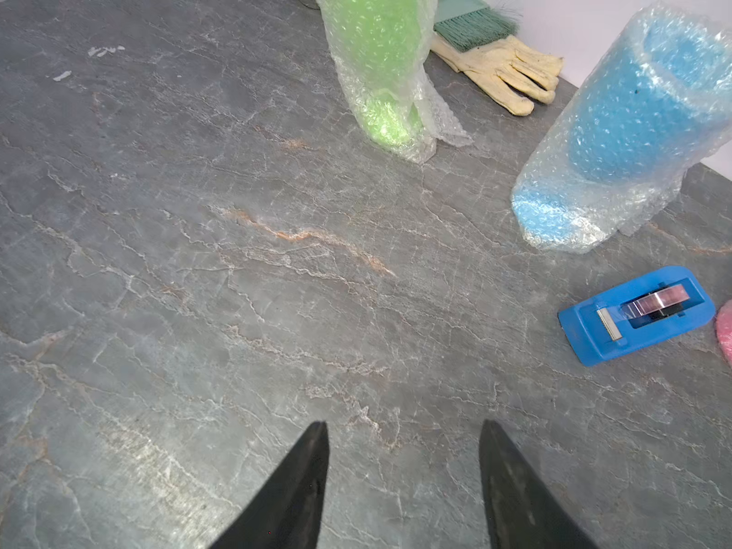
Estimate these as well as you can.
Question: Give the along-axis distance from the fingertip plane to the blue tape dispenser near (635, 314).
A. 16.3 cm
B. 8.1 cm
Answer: A

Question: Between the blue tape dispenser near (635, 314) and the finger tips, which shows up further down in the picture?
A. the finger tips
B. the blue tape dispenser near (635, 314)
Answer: A

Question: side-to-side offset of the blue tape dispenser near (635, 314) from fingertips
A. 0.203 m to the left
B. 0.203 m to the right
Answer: B

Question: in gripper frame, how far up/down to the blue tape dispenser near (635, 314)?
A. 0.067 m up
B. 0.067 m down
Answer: B

